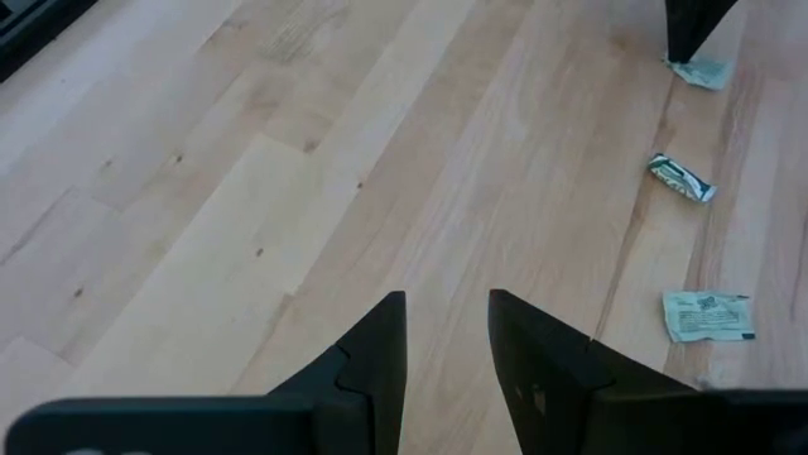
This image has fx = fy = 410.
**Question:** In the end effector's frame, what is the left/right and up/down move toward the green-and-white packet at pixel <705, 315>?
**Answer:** 18.9 centimeters right, 8.9 centimeters down.

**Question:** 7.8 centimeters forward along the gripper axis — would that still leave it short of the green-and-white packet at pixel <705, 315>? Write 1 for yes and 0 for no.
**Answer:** 1

